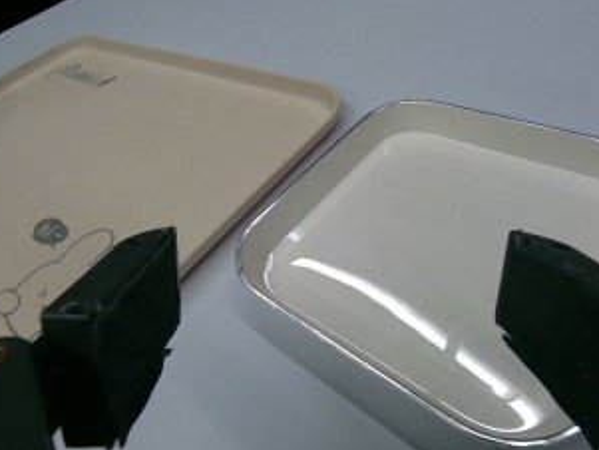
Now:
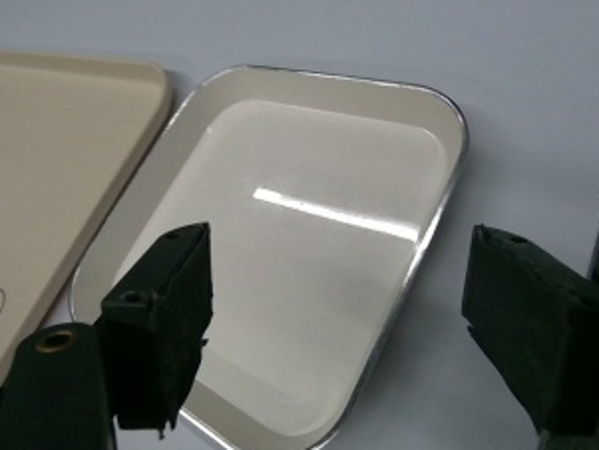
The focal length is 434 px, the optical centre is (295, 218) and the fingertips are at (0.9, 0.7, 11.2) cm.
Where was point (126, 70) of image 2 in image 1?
[289, 87]
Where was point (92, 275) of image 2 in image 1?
[256, 244]
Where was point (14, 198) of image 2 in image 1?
[153, 168]
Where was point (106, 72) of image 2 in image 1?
[265, 85]
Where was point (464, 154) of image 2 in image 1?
out of view
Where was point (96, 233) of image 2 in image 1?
[249, 213]
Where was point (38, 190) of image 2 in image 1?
[181, 166]
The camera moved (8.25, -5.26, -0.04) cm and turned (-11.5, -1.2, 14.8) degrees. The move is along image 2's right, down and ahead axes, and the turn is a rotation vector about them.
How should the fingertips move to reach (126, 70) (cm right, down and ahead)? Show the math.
In image 1: (289, 87)
Lens distortion: small
Without the rotation = (289, 87) rotated by (11.5, 1.2, -14.8) degrees = (250, -9)
Shift in x = 250 − 126 = 124 px
Pixels from centre = 250 − 295 = -45 px
Depth = (focal length × move right − pixels from centre × move ahead) / shift = (434 × 8.25 − (-45) × (-0.04)) / 124 = (3580.5 − 1.8) / 124 = 3578.7 / 124 = 28.9 cm
Right of the camera ≈ -11.4 cm
Down from the camera ≈ -9.9 cm
Offset = (right, down, depth) − fingertips = (-11.4, -9.9, 28.9) − (0.9, 0.7, 11.2) = (-12.3, -10.6, 17.7) cm
Between the fingers? no
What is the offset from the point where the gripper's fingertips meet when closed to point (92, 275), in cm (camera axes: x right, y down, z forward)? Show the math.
In image 1: (256, 244)
Lens distortion: small
Without the rotation = (256, 244) rotated by (11.5, 1.2, -14.8) degrees = (262, 165)
Shift in x = 262 − 92 = 170 px
Pixels from centre = 262 − 295 = -33 px
Depth = (focal length × move right − pixels from centre × move ahead) / shift = (434 × 8.25 − (-33) × (-0.04)) / 170 = (3580.5 − 1.32) / 170 = 3579.18 / 170 = 21.1 cm
Right of the camera = (x − centre x) × depth / focal length = (92 − 295) × 21.1 / 434 = -9.9 cm
Down from the camera = (y − centre y) × depth / focal length = (275 − 218) × 21.1 / 434 = 2.8 cm
Offset = (right, down, depth) − fingertips = (-9.9, 2.8, 21.1) − (0.9, 0.7, 11.2) = (-10.8, 2.1, 9.9) cm
Between the fingers? no
